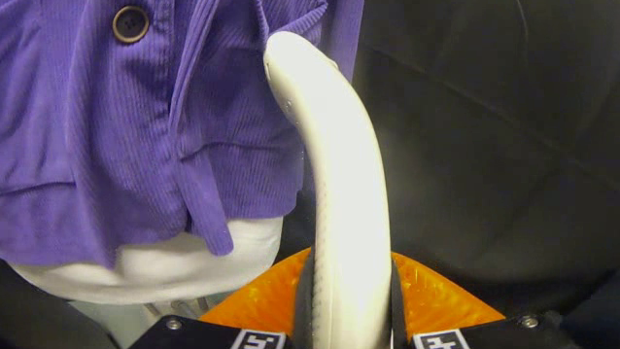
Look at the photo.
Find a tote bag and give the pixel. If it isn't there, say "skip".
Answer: skip
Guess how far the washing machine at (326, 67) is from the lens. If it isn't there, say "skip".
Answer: skip
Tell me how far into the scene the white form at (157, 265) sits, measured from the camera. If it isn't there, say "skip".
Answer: Somewhere near 7.8 inches.
